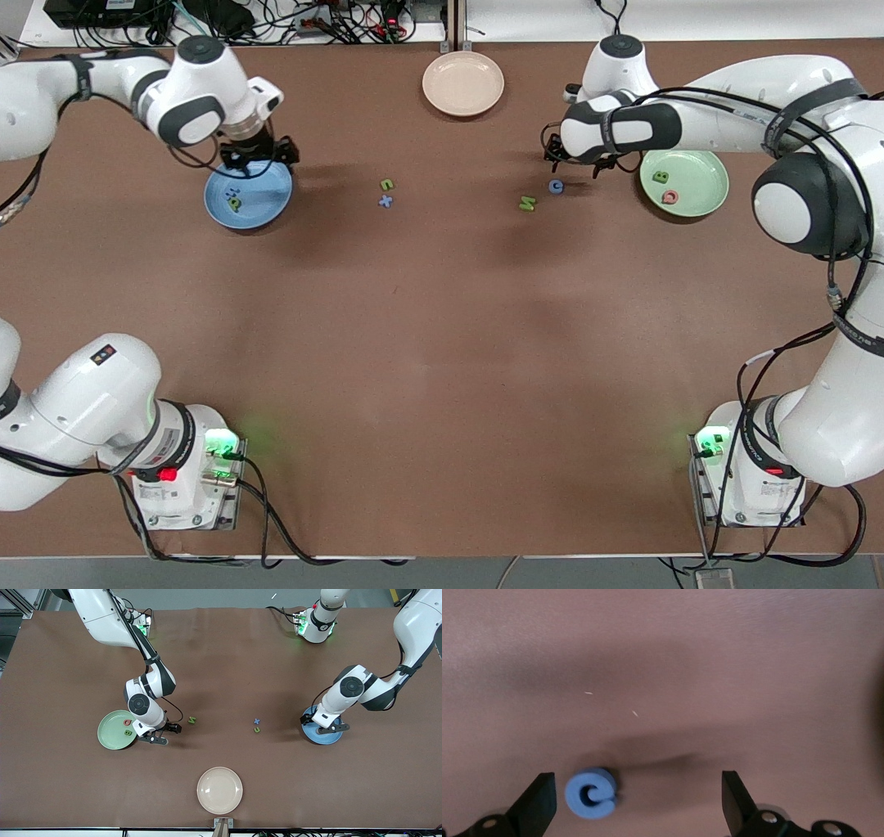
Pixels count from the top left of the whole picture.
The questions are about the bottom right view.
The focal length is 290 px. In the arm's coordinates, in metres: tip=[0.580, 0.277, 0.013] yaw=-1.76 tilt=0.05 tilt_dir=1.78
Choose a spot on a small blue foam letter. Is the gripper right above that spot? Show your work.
Small blue foam letter: pixel (591, 793)
Where the gripper would land: (641, 761)
Gap right in the image ≈ -0.031 m
Gap up in the image ≈ -0.018 m
Image right, in the arm's axes = (cos(yaw), sin(yaw)) = (cos(-1.76), sin(-1.76)) = (-0.188, -0.982)
Image up, in the arm's axes = (-sin(yaw), cos(yaw)) = (0.982, -0.188)
Move = gap right × image right + gap up × image up = -0.031 × (-0.188, -0.982) + (-0.018) × (0.982, -0.188) = (-0.012, 0.034) m
Goal = tip + move = (0.580, 0.277) + (-0.012, 0.034) = (0.568, 0.311) m
Distance to move = √((-0.012)² + 0.034²) = 0.036 m
Lined up (within 0.02 m)? 0.036 ≥ 0.02, so no
